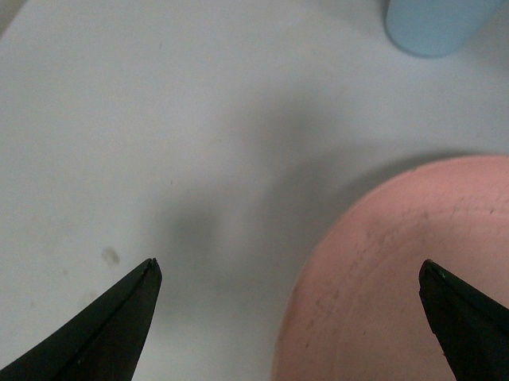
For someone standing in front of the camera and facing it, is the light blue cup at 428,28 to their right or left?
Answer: left
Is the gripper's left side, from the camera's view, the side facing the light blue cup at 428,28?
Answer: no
